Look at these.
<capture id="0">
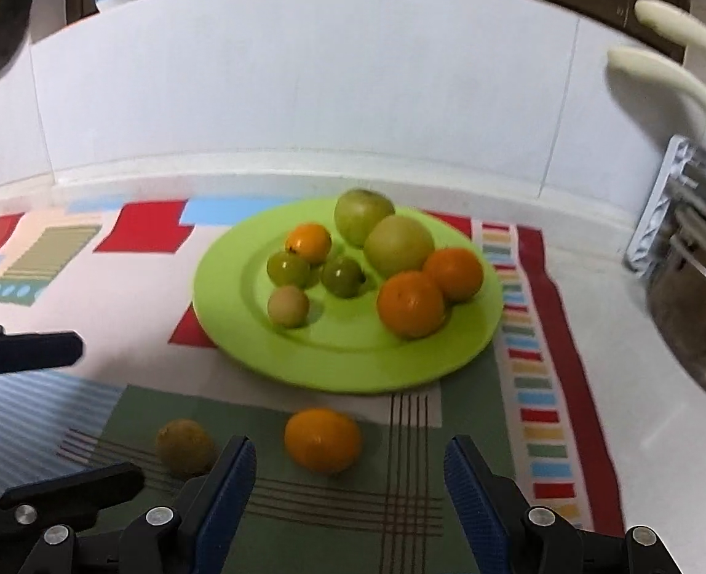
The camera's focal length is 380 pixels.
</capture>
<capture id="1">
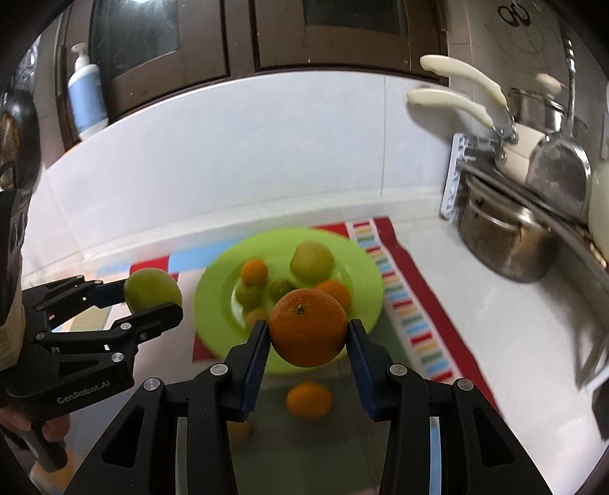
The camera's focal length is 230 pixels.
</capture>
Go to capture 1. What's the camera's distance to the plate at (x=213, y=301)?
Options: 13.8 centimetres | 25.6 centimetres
25.6 centimetres

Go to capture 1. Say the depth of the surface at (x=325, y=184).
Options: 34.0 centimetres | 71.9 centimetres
34.0 centimetres

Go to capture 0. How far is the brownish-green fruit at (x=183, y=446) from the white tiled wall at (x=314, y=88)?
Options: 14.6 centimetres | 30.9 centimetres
30.9 centimetres

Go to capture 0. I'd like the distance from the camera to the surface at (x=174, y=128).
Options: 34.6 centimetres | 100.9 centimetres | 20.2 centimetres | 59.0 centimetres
34.6 centimetres

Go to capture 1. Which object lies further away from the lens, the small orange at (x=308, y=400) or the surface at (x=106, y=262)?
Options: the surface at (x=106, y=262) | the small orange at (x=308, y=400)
the surface at (x=106, y=262)

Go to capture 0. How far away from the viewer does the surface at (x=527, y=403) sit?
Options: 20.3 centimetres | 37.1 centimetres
20.3 centimetres

